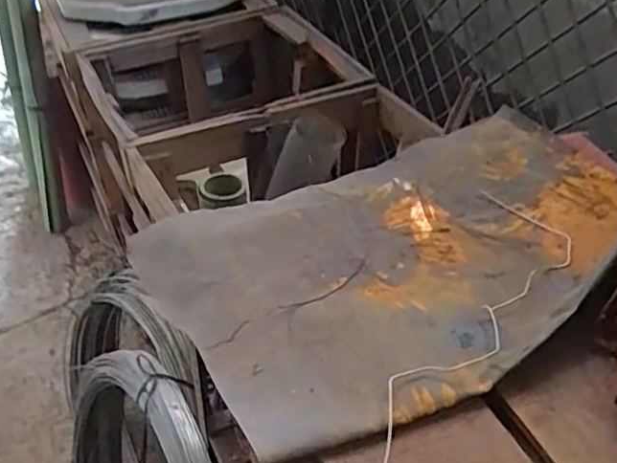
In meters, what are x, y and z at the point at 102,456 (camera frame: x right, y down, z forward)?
(-0.433, 0.475, 1.354)

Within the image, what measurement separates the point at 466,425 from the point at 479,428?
1.2 cm

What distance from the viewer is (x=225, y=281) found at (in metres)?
0.689

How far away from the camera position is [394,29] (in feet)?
5.333

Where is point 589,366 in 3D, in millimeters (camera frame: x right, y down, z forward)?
(269, 130, 630)

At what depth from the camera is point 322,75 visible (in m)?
1.912

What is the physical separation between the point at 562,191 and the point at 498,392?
14.25 inches

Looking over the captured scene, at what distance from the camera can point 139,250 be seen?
29.81 inches

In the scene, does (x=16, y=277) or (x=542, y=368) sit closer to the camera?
(x=542, y=368)

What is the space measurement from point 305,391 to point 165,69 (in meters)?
1.550

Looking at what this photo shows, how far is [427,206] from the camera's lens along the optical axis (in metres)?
0.834

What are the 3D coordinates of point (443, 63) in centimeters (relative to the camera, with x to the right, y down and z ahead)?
(29.9, -37.2, 151.3)

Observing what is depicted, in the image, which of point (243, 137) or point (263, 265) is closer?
point (263, 265)

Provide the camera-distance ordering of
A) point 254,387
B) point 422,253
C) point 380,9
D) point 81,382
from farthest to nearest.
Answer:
1. point 380,9
2. point 81,382
3. point 422,253
4. point 254,387

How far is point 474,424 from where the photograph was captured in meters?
0.568

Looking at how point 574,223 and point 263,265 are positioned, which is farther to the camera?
point 574,223

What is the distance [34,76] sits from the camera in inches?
97.76

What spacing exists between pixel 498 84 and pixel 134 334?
1.323m

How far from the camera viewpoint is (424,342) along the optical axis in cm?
64.4

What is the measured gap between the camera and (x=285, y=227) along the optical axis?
0.774 meters

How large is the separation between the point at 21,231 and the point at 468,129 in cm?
211.9

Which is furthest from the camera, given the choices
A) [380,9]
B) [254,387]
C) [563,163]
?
[380,9]

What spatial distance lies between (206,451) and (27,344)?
4.407 ft
